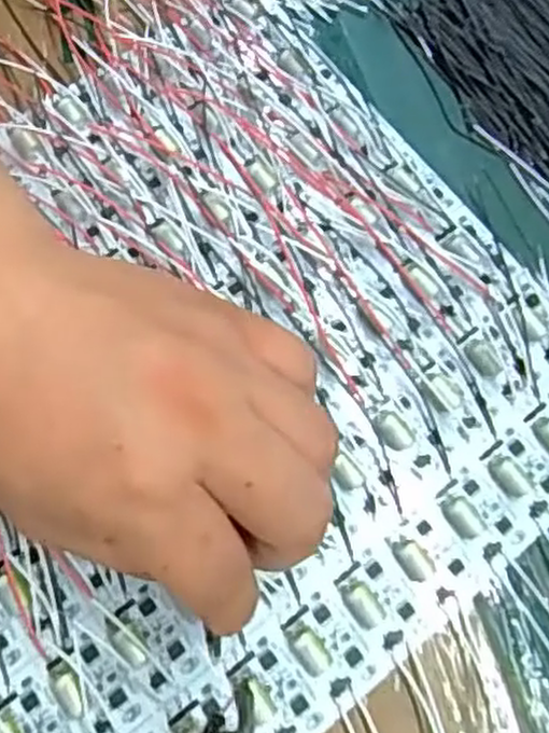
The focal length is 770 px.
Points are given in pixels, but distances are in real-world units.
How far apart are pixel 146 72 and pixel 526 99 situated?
0.162 m

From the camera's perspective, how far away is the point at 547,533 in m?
0.294

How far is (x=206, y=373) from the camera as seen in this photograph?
0.208 meters

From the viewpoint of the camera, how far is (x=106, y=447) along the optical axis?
0.192 m

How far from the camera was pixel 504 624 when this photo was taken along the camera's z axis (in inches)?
11.31

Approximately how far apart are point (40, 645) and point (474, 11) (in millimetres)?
307

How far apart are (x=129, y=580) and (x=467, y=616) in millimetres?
113

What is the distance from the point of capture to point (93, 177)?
294mm

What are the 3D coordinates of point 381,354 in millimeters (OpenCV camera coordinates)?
(39, -7, 298)

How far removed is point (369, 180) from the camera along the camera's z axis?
12.14 inches

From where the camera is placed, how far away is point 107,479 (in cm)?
19.3

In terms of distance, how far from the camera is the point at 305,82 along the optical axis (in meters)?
0.315

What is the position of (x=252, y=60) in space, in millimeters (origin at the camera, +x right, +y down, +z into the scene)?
(-9, -131, 314)

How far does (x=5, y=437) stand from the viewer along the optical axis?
0.200m

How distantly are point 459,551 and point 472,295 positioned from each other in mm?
92

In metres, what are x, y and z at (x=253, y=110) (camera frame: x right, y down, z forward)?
(-0.009, -0.107, 0.307)
